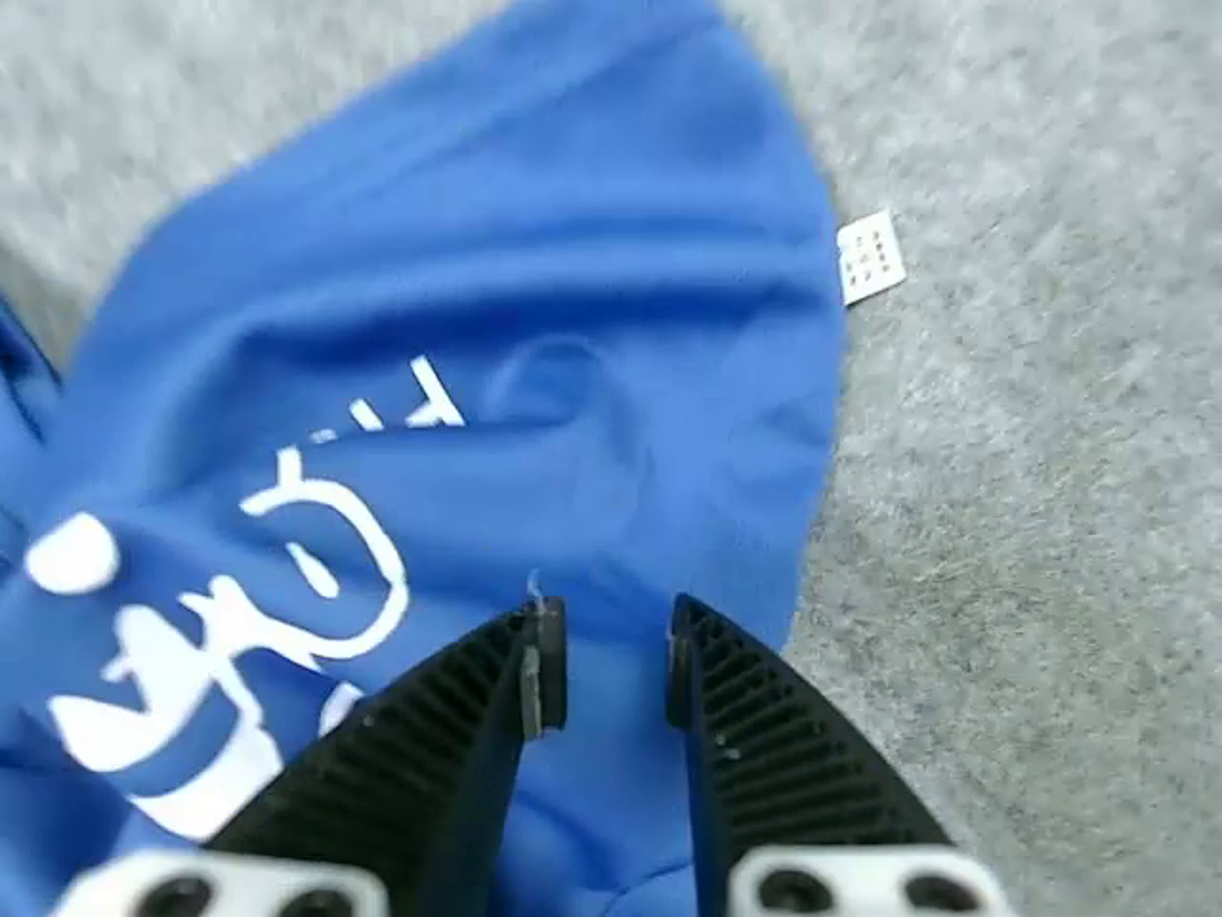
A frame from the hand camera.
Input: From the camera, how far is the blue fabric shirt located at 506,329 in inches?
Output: I'd estimate 5.9 in.
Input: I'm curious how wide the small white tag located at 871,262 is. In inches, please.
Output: Looks like 0.4 in.
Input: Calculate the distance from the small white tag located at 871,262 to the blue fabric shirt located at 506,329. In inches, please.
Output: 2.7 in or so.
